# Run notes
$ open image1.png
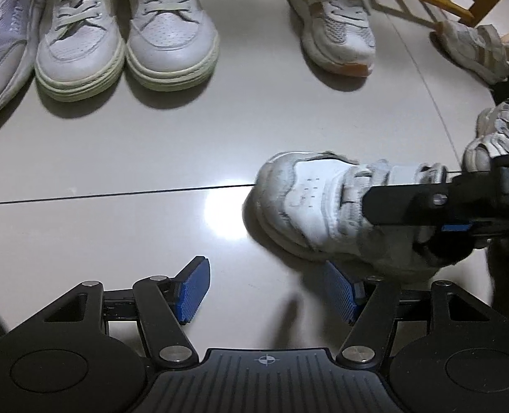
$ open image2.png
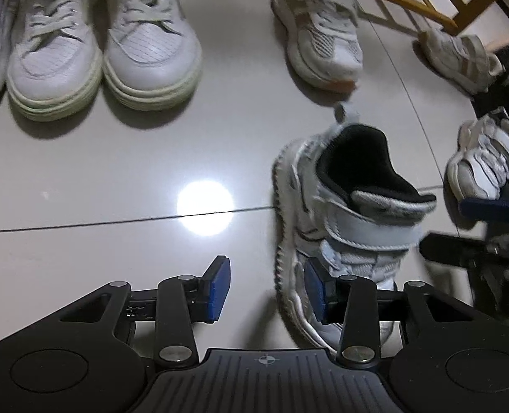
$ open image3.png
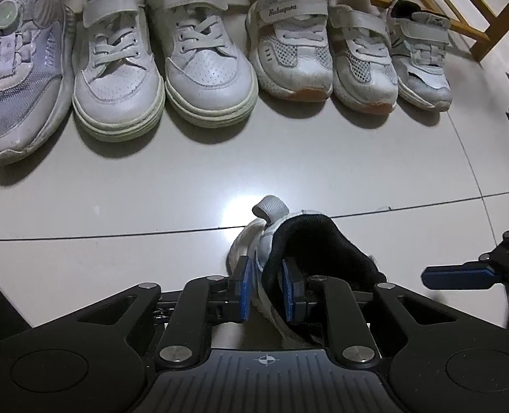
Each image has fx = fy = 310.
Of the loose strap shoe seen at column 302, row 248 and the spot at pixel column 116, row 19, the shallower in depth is the loose strap shoe seen at column 302, row 248.
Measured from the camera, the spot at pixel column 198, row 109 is 9 inches away.
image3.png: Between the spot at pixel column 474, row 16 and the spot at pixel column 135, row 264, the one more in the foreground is the spot at pixel column 135, row 264.
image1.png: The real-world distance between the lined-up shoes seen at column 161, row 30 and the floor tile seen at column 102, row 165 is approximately 4 inches.
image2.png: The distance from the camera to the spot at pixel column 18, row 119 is 7 inches.
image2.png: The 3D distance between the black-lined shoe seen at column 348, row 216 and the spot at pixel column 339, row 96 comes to 7 inches.
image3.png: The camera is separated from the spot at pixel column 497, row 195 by 12 inches.
